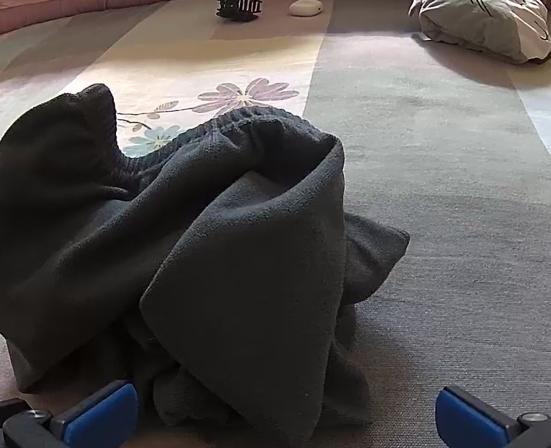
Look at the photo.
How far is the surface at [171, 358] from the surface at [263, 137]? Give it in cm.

about 12.2 cm

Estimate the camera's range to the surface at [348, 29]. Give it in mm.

about 651 mm

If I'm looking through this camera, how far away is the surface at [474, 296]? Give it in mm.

about 277 mm

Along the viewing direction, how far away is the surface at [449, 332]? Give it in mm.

about 258 mm

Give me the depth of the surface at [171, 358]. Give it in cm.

about 20.5 cm

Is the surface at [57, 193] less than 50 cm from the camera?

yep

